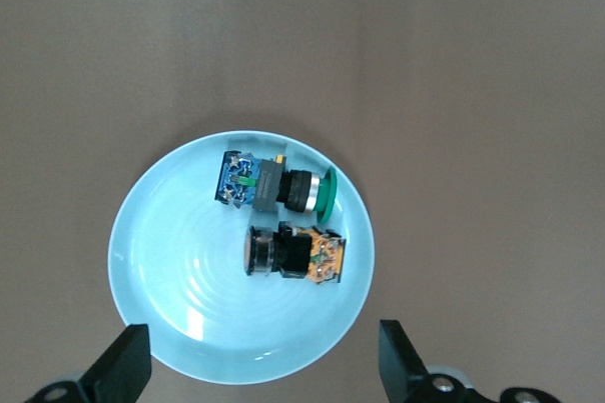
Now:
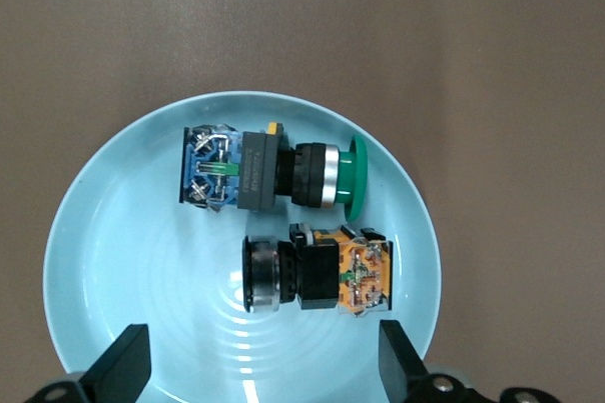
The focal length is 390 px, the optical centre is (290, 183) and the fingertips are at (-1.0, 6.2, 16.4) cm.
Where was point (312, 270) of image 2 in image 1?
[293, 252]
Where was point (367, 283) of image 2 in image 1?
[326, 264]
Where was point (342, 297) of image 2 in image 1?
[309, 271]
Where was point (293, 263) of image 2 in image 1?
[282, 246]
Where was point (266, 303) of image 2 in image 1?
[262, 271]
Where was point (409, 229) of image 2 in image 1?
[356, 232]
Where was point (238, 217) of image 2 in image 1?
[245, 212]
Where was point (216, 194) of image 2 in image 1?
[238, 197]
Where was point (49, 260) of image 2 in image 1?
[114, 231]
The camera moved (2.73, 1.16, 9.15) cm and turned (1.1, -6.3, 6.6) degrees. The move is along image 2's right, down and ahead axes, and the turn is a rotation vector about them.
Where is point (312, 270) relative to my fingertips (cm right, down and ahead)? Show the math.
Same point in image 1: (293, 252)
Lens distortion: small
Corrected for the turn = (293, 252) rotated by (-1.1, 6.3, -6.6) degrees = (345, 257)
Disparity in x = 345 - 312 = 33 px
Pixels from centre = 345 - 290 = 55 px
Depth = (focal length × move right - pixels from centre × move ahead) / disparity = (390 × 2.73 - 55 × 9.15) / 33 = (1064.7 - 503.25) / 33 = 561.45 / 33 = 17.0 cm
Right of the camera = (x - centre x) × depth / focal length = (312 - 290) × 17.0 / 390 = 1.0 cm
Down from the camera = (y - centre y) × depth / focal length = (270 - 183) × 17.0 / 390 = 3.8 cm
From the fingertips = (right, down, depth) - fingertips = (1.0, 3.8, 17.0) - (-1.0, 6.2, 16.4) = (2.0, -2.4, 0.6) cm
Between the fingers? no
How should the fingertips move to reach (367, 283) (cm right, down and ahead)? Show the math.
Same point in image 1: (326, 264)
Lens distortion: small
Corrected for the turn = (326, 264) rotated by (-1.1, 6.3, -6.6) degrees = (380, 266)
Disparity in y = 266 - 283 = -17 px
Pixels from centre = 266 - 183 = 83 px
Depth = (focal length × move down - pixels from centre × move ahead) / disparity = (390 × 1.16 - 83 × 9.15) / (-17) = (452.4 - 759.45) / (-17) = -307.05 / (-17) = 18.1 cm
Right of the camera = (x - centre x) × depth / focal length = (367 - 290) × 18.1 / 390 = 3.6 cm
Down from the camera = (y - centre y) × depth / focal length = (283 - 183) × 18.1 / 390 = 4.6 cm
From the fingertips = (right, down, depth) - fingertips = (3.6, 4.6, 18.1) - (-1.0, 6.2, 16.4) = (4.6, -1.6, 1.7) cm
Between the fingers? no
